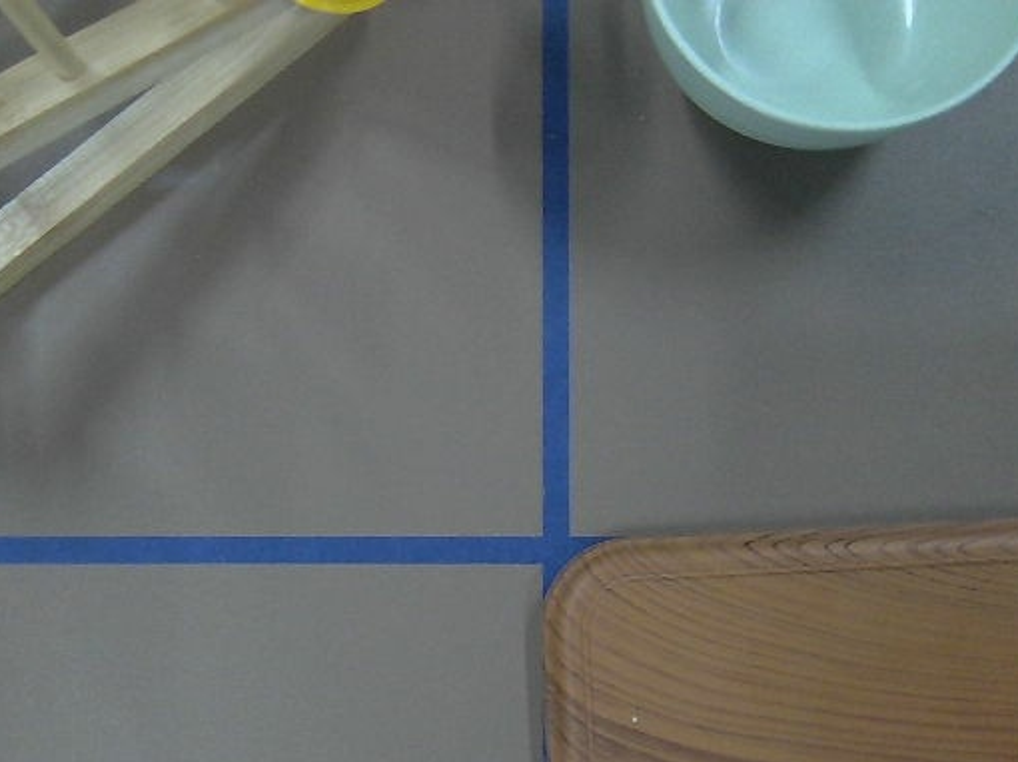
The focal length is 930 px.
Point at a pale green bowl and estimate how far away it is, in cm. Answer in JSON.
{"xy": [805, 74], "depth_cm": 34.6}
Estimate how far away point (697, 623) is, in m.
0.323
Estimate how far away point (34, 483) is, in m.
0.346
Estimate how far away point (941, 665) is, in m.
0.319
